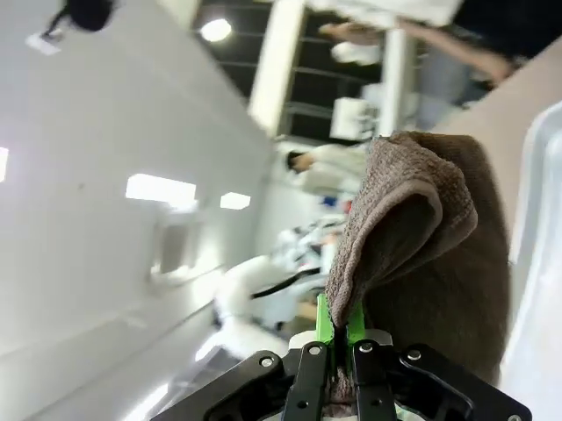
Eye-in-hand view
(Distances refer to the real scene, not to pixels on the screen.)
Q: distance between pixel (299, 29) and pixel (381, 408)? Round it.
~765 cm
Q: distance between pixel (152, 317) and pixel (68, 126)? Round it.
~203 cm
Q: distance between pixel (54, 298) and pixel (536, 183)? Round it.
~229 cm
Which is nearest the camera out of pixel (536, 183) and pixel (68, 126)?
Pixel (536, 183)
